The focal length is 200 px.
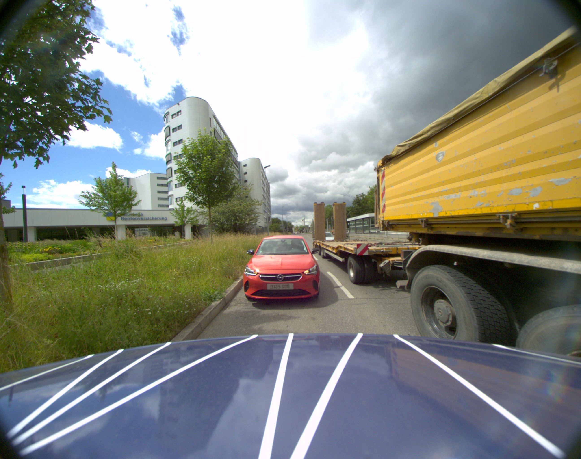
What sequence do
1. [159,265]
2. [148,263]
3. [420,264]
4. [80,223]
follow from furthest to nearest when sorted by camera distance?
[80,223]
[148,263]
[159,265]
[420,264]

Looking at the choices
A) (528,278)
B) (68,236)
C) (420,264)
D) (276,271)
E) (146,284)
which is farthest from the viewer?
(68,236)

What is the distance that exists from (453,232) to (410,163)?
102cm

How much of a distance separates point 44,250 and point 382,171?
1775 cm

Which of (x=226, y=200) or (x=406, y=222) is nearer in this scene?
(x=406, y=222)

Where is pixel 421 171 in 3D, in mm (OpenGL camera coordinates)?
(1499, 691, -2349)

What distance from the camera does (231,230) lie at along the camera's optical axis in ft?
71.6

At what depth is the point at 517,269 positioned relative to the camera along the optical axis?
1802mm

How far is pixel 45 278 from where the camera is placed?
17.2 feet

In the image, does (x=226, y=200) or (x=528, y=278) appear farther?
(x=226, y=200)

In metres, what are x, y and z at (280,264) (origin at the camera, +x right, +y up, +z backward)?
(-0.24, -0.73, -4.62)

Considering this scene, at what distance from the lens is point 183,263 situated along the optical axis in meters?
6.64

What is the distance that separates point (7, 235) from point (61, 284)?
191ft

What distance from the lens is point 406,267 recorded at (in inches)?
118

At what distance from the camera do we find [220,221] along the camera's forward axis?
19.2 meters

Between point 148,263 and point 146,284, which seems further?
point 148,263

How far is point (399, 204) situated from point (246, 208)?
1877cm

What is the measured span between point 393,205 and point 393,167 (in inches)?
23.3

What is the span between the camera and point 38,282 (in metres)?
5.09

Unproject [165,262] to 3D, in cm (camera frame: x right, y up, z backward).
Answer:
(-379, -92, -610)

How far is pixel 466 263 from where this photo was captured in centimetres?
217

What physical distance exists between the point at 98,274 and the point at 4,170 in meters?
3.47

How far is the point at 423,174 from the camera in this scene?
2.30m
